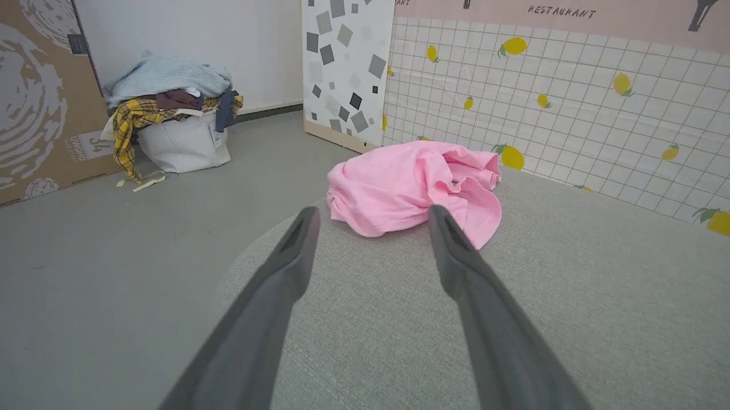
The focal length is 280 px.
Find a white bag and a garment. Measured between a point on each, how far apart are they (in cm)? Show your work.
White bag: at (183, 144), depth ≈ 111.4 cm
Garment: at (406, 177), depth ≈ 34.5 cm
Difference across the image ≈ 80.1 cm
Depth difference = 111.4 − 34.5 = 76.9 cm
Distance = √(difference across the image² + depth difference²) = √(80.1² + 76.9²) = 111.0 cm
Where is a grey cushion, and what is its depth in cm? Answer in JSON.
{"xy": [614, 272], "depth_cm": 28.3}
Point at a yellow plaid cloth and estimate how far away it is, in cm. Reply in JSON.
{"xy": [138, 114], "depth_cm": 96.9}
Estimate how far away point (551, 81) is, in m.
0.823
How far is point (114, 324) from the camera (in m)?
0.623
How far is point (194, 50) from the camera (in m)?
1.395
